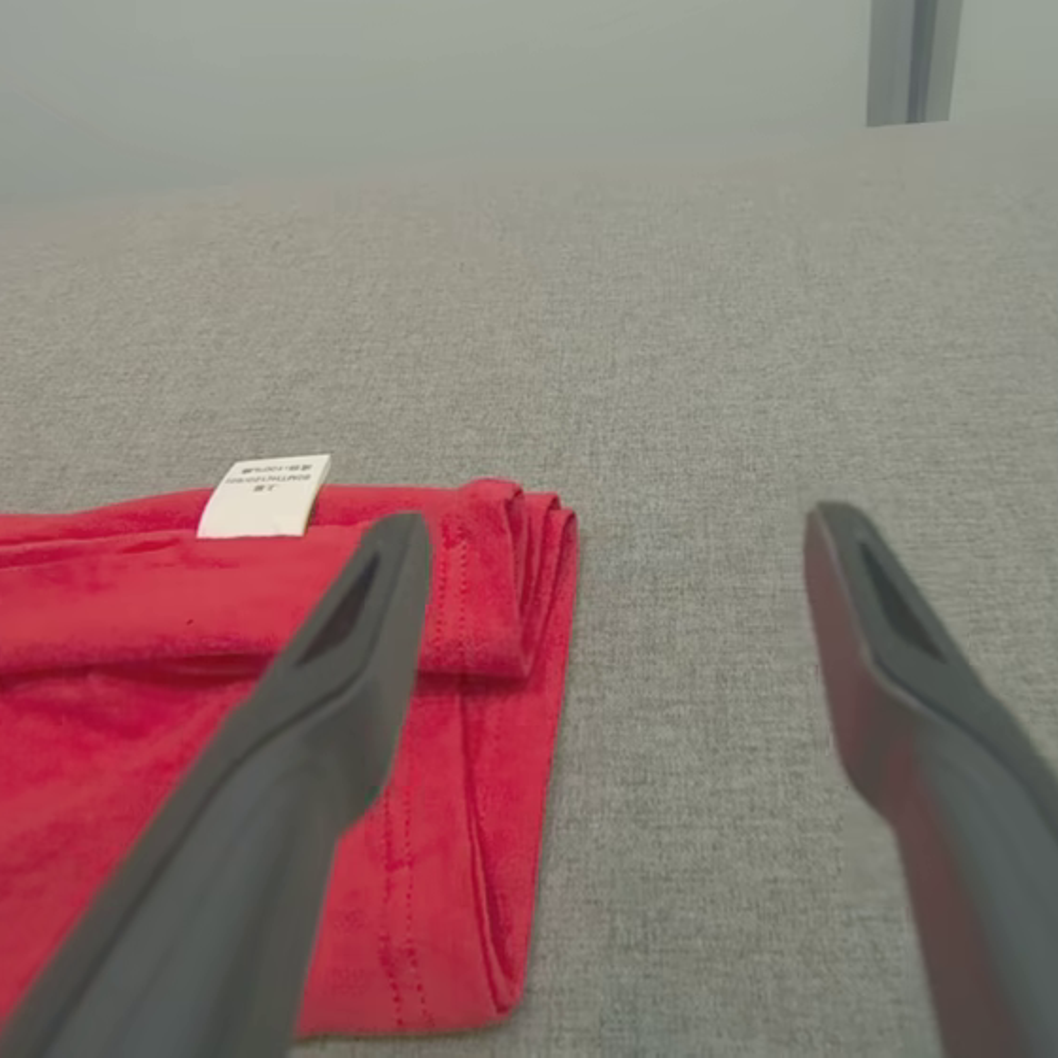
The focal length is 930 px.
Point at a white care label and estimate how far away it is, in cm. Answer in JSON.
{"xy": [257, 507], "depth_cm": 23.0}
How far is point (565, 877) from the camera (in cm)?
18.0
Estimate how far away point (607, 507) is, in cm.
24.7
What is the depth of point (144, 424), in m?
0.296
